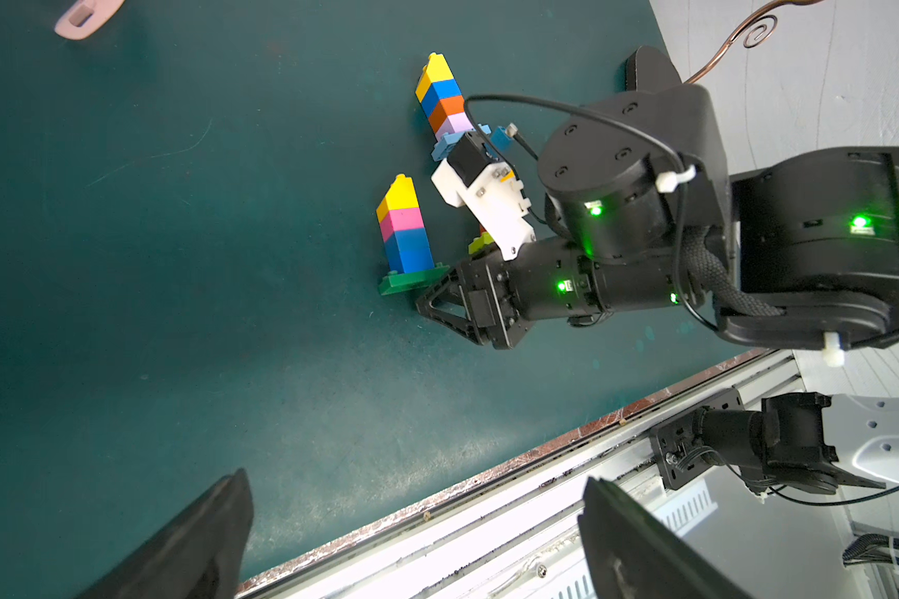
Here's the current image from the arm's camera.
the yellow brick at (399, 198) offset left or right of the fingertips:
16 millimeters left
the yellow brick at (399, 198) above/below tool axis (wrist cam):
25 millimeters up
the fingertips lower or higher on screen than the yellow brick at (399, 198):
lower
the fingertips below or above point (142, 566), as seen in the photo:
above
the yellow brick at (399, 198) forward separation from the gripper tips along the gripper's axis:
262 millimeters
